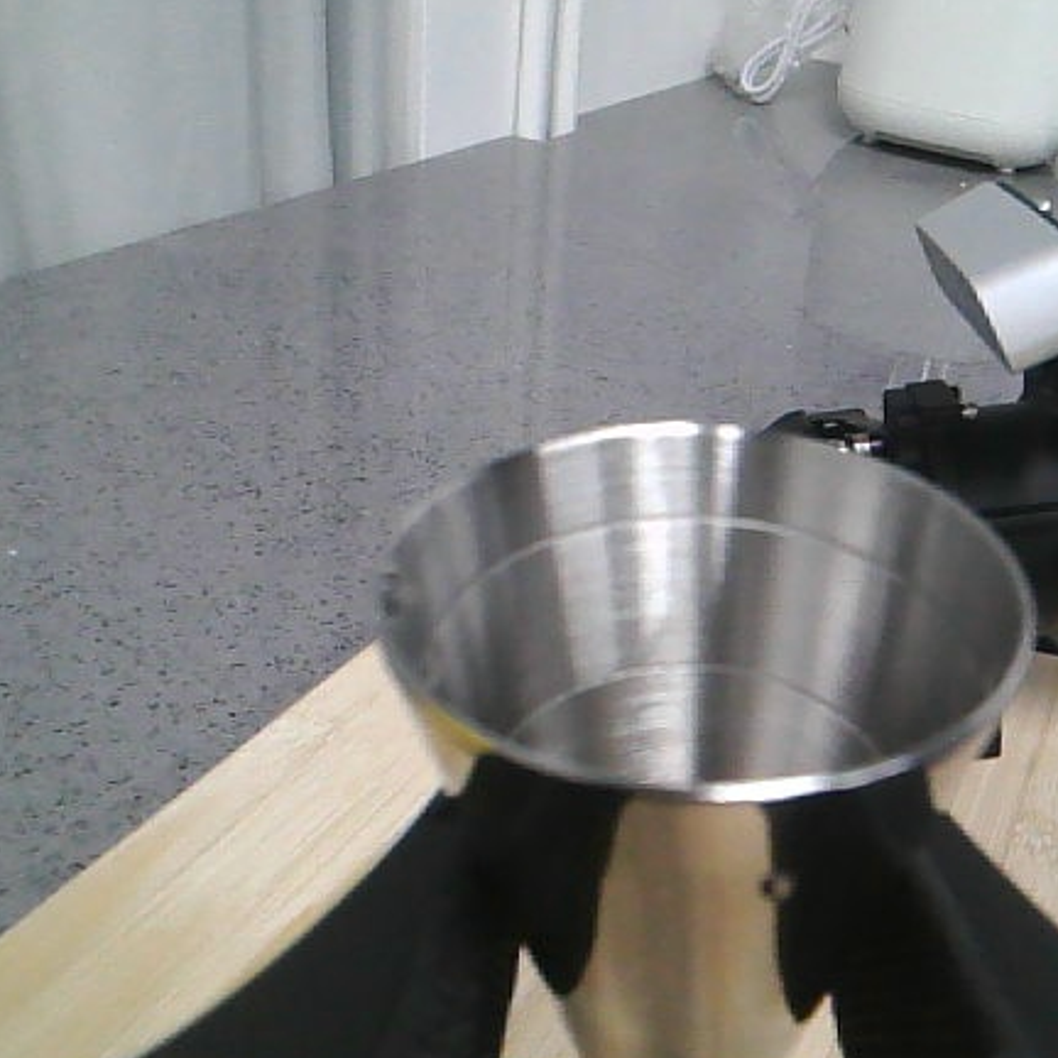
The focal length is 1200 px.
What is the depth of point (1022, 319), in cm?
27.9
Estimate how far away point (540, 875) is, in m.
0.081
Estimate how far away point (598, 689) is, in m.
0.115
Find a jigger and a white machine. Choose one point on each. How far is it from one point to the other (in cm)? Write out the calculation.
Jigger: at (672, 640), depth ≈ 11.5 cm
White machine: at (975, 52), depth ≈ 97.4 cm
Difference in the image plane ≈ 43.4 cm
Depth difference = 97.4 − 11.5 = 85.9 cm
Distance = √(difference in the image plane² + depth difference²) = √(43.4² + 85.9²) = 96.2 cm
